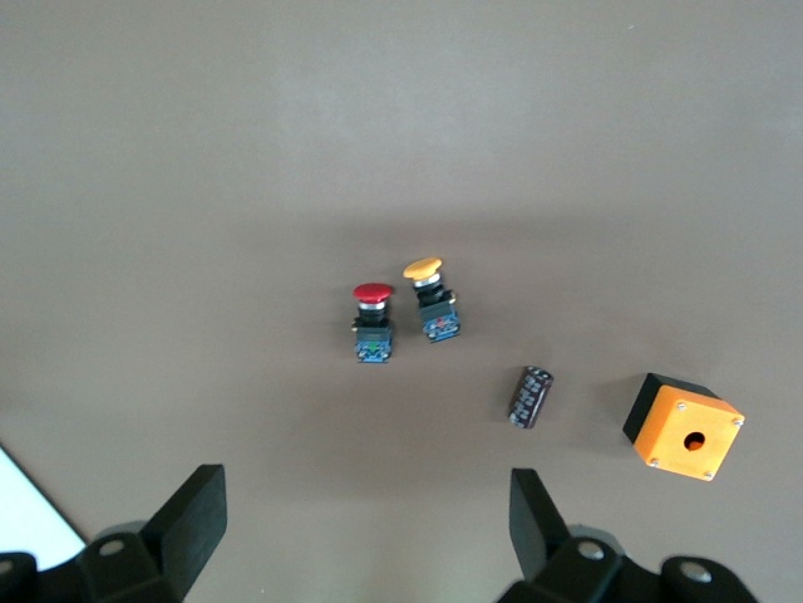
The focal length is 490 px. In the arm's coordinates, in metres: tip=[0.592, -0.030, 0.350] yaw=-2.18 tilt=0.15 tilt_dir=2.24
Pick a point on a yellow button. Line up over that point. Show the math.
Yellow button: at (419, 270)
Where the gripper would land: (404, 275)
Offset right in the picture ≈ 0.016 m
Offset up in the picture ≈ 0.010 m
Picture right, in the arm's axes = (cos(yaw), sin(yaw)) = (cos(-2.18), sin(-2.18)) = (-0.572, -0.820)
Picture up, in the arm's axes = (-sin(yaw), cos(yaw)) = (0.820, -0.572)
Move = offset right × picture right + offset up × picture up = 0.016 × (-0.572, -0.820) + 0.010 × (0.820, -0.572) = (-0.001, -0.019) m
Goal = tip + move = (0.592, -0.030) + (-0.001, -0.019) = (0.591, -0.049) m
Length of the move = √((-0.001)² + (-0.019)²) = 0.019 m
Lined up already (within 0.02 m)? 0.019 < 0.02, so yes
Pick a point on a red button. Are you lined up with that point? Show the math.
Red button: at (372, 292)
Where the gripper would land: (404, 275)
Offset right in the picture ≈ -0.032 m
Offset up in the picture ≈ -0.012 m
Picture right, in the arm's axes = (cos(yaw), sin(yaw)) = (cos(-2.18), sin(-2.18)) = (-0.572, -0.820)
Picture up, in the arm's axes = (-sin(yaw), cos(yaw)) = (0.820, -0.572)
Move = offset right × picture right + offset up × picture up = -0.032 × (-0.572, -0.820) + (-0.012) × (0.820, -0.572) = (0.008, 0.033) m
Goal = tip + move = (0.592, -0.030) + (0.008, 0.033) = (0.600, 0.003) m
Length of the move = √(0.008² + 0.033²) = 0.034 m
Lined up (within 0.02 m)? 0.034 ≥ 0.02, so no
